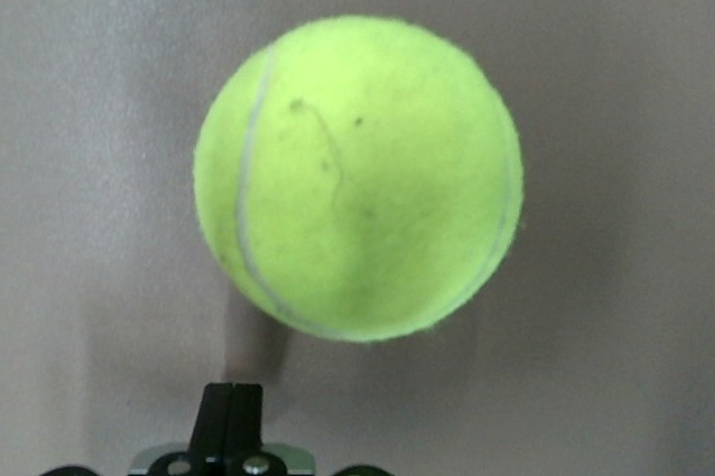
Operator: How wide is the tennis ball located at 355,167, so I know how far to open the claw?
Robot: 0.056 metres
